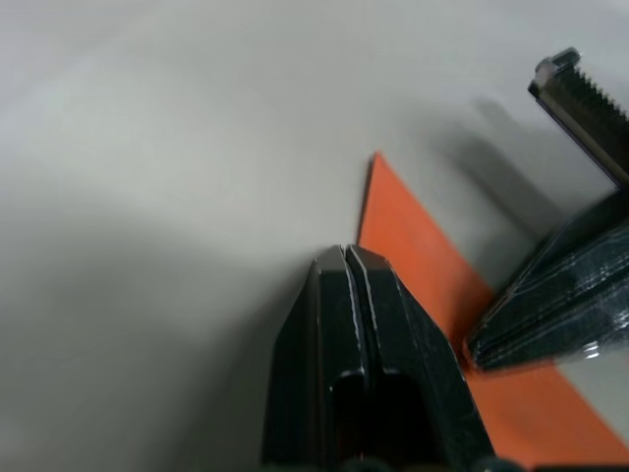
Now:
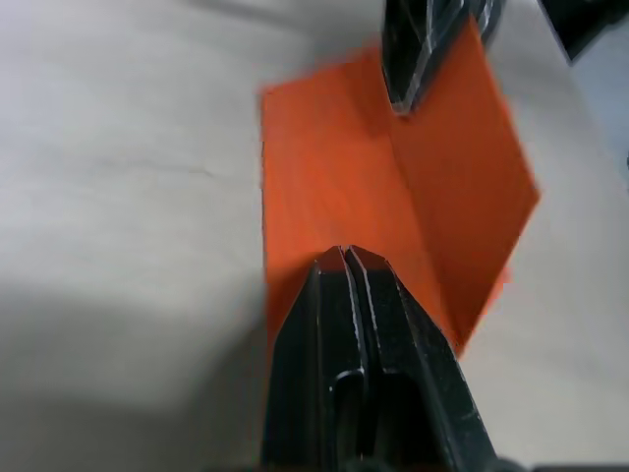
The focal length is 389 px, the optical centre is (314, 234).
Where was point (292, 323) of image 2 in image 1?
on the gripper
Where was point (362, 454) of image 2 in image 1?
on the gripper
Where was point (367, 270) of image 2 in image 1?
on the gripper
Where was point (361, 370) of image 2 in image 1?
on the gripper
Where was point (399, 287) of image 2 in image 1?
on the gripper
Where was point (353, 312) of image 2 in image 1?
on the gripper
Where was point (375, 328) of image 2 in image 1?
on the gripper
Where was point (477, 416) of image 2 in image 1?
on the gripper
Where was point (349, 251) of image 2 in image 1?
on the gripper
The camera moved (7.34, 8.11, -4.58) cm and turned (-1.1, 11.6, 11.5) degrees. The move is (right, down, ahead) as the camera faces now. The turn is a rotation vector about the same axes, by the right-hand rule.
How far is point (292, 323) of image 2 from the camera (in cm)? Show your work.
In image 1: it moves with the camera, so can't triangulate
Depth ≈ 7.3 cm
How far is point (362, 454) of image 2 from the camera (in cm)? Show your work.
In image 1: it moves with the camera, so can't triangulate
Depth ≈ 6.3 cm
